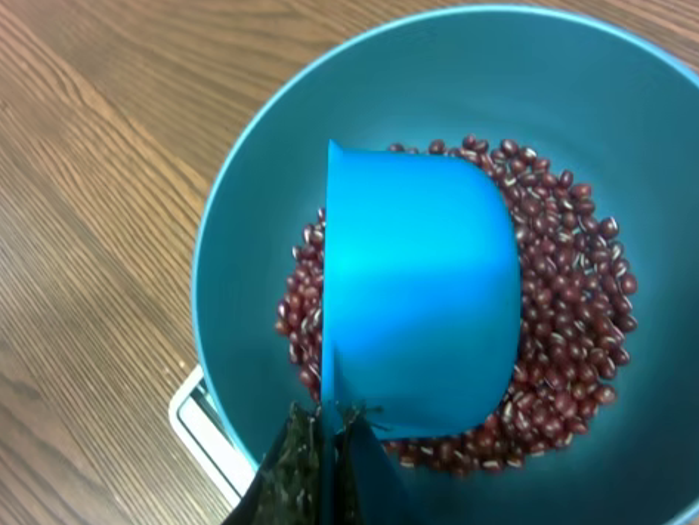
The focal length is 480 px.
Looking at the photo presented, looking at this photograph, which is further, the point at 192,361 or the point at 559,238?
the point at 192,361

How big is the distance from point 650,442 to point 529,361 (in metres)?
0.04

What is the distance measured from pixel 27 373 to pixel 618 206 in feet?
1.09

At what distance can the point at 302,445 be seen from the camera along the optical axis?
7.5 cm

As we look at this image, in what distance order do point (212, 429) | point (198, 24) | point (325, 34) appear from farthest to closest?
1. point (198, 24)
2. point (325, 34)
3. point (212, 429)

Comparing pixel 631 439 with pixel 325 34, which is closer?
pixel 631 439

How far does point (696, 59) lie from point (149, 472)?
0.35m

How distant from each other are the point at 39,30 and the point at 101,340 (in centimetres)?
25.6

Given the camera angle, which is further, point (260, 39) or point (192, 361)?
point (260, 39)

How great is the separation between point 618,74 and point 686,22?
0.14m

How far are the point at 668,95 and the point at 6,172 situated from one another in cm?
39.2

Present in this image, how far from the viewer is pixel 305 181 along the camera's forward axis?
0.20m

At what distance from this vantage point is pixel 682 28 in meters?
0.24

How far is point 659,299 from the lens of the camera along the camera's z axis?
165mm

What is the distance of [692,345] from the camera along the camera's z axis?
0.481ft

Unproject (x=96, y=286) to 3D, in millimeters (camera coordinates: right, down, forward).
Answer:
(-157, 15, 293)

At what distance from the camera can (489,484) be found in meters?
0.16

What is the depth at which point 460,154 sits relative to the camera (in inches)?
7.93

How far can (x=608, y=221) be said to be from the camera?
180 mm

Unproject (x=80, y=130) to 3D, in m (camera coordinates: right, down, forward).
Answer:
(-0.187, -0.091, 0.326)

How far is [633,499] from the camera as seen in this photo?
0.417 ft

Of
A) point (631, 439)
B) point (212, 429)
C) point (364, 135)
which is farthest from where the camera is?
point (212, 429)

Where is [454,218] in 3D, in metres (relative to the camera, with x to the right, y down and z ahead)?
(0.024, -0.010, 0.112)
